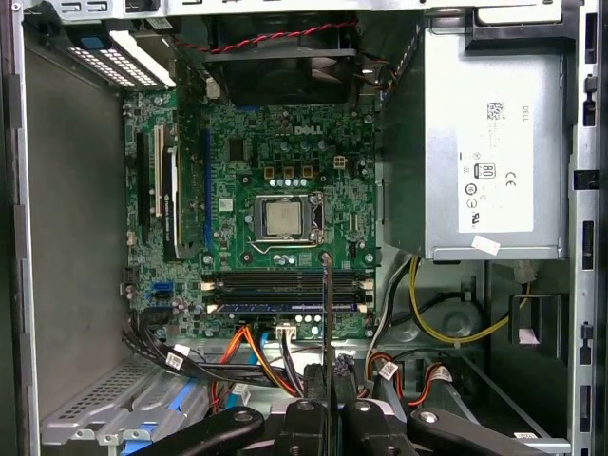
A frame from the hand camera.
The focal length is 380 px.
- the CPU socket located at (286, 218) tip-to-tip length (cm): 6.5
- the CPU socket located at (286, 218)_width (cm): 4.5
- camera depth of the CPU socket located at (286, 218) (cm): 35.8
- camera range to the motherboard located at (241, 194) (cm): 36.5
